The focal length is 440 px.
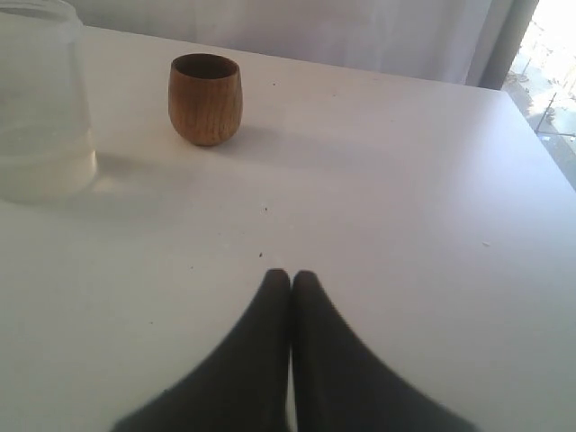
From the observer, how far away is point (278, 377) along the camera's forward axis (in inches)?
2.77

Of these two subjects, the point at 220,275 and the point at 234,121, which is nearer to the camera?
the point at 220,275

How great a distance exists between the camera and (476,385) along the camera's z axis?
27.9 cm

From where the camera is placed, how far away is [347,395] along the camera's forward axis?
0.212 ft

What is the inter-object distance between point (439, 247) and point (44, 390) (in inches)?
11.97

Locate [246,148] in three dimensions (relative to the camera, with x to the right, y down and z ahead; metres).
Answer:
(-0.045, -0.052, 0.484)

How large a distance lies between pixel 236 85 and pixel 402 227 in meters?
0.214

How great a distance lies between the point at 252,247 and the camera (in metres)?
0.360

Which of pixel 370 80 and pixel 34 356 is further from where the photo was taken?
pixel 370 80

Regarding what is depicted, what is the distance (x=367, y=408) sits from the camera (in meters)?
0.061

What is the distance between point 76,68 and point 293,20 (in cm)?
44.8

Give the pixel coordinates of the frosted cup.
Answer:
(40,100)

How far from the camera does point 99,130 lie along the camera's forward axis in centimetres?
48.1

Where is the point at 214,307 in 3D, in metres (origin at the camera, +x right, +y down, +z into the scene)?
(-0.050, 0.077, 0.307)

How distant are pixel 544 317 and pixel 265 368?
32.9 centimetres

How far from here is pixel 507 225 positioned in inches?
16.48

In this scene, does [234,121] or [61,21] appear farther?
[234,121]

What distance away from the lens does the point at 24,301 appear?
0.968 ft
